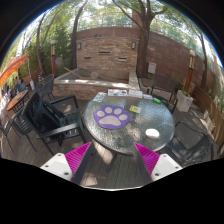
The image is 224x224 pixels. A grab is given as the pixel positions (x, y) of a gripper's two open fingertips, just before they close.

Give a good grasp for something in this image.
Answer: [[147, 128], [147, 138]]

